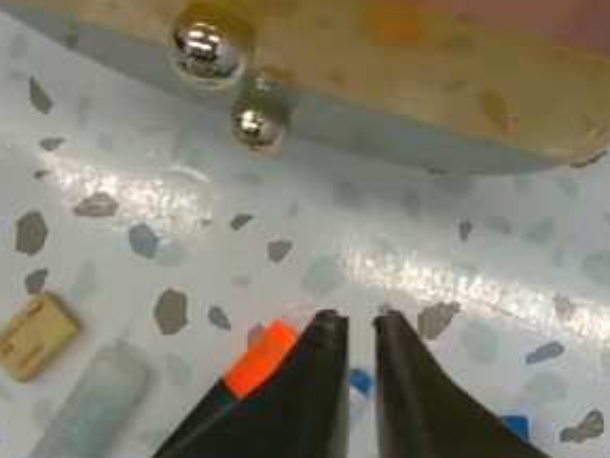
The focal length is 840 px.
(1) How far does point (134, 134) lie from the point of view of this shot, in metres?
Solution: 0.369 metres
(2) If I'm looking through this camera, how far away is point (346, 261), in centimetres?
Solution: 35.0 centimetres
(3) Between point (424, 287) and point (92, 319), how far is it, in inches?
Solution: 5.5 inches
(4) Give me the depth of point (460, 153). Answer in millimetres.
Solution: 284 millimetres
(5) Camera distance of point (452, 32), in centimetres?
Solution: 18.9 centimetres
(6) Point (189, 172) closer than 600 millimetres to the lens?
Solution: yes
